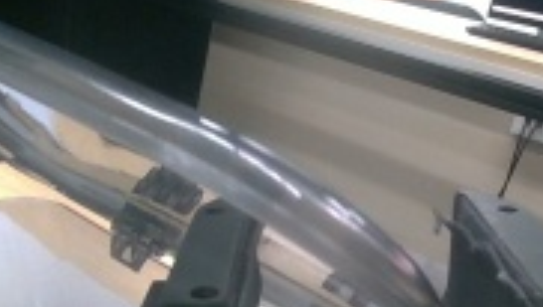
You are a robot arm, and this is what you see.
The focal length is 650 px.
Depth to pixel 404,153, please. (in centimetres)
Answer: 145.6
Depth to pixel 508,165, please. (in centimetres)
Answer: 131.2
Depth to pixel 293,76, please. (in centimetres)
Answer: 159.3
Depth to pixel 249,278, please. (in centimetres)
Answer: 8.6
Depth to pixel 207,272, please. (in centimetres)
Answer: 8.0
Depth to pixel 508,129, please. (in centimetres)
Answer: 130.1
